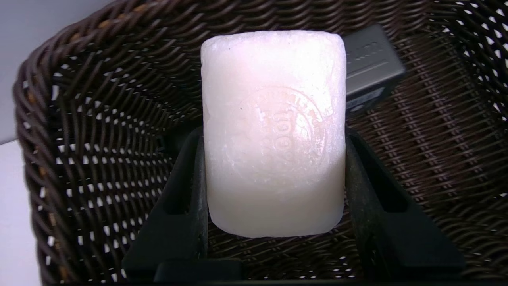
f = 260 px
Query: distance the basket at (108,84) and the soap bar at (274,72)
(A) 73mm
(B) 110mm
Result: (B) 110mm
Query: For a 20mm opening, is the soap bar narrow enough?
(A) Yes
(B) No
Result: (B) No
Query: how long the soap bar in real life
(A) 162mm
(B) 112mm
(C) 77mm
Result: (C) 77mm
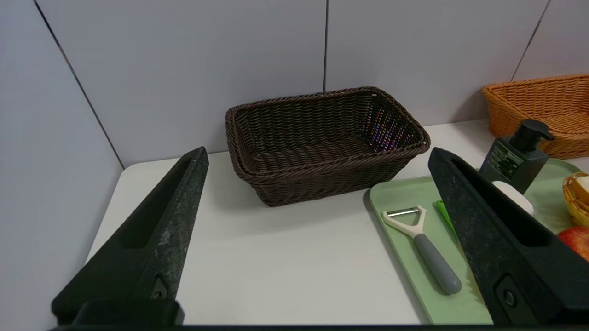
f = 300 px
Query: distance the peeler at (447,277) and the brown basket at (320,144)
(A) 560mm
(B) 322mm
(C) 974mm
(D) 185mm
Result: (B) 322mm
Query: how long the brown basket at (320,144) in real life
(A) 469mm
(B) 1188mm
(C) 746mm
(D) 294mm
Result: (D) 294mm
